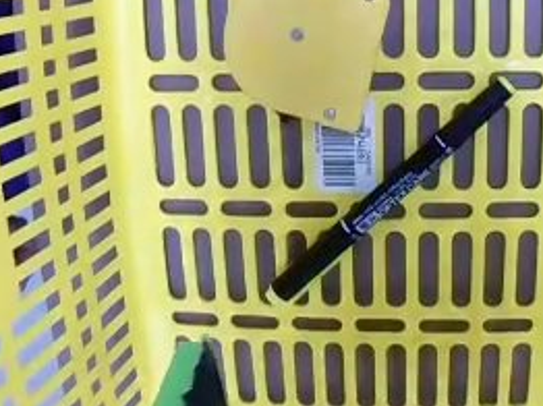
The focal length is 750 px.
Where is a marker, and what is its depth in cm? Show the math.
Location: (326, 249)
Edges: (276, 295), (508, 85)
Size in the image = sqrt((508 - 276)**2 + (295 - 85)**2) = 313 px
Real size ~ 12.8 cm
Depth = focal length * real size / size in the image = 750 * 12.8 / 313 = 30.7 cm
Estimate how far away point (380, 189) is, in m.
0.29
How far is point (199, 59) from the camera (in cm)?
29.7
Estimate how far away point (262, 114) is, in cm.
30.2
